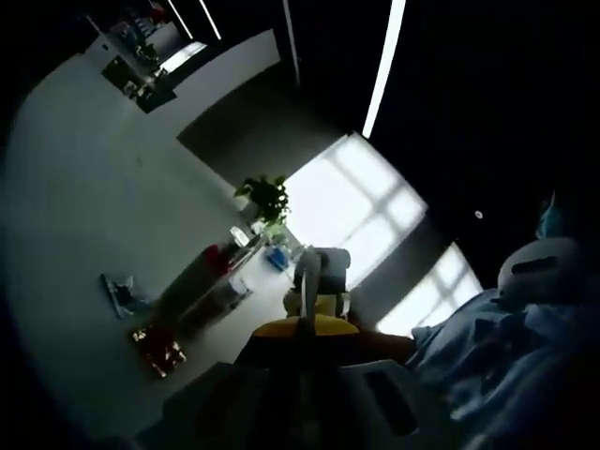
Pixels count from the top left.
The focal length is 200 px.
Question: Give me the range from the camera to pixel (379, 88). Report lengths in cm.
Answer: 168.9 cm

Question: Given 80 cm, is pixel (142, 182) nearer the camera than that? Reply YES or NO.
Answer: YES

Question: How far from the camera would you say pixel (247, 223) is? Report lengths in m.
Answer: 1.256 m

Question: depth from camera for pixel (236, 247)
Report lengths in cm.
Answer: 22.6 cm

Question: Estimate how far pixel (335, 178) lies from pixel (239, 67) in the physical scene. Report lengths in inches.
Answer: 90.2 in

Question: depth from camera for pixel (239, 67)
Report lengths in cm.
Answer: 217.4 cm

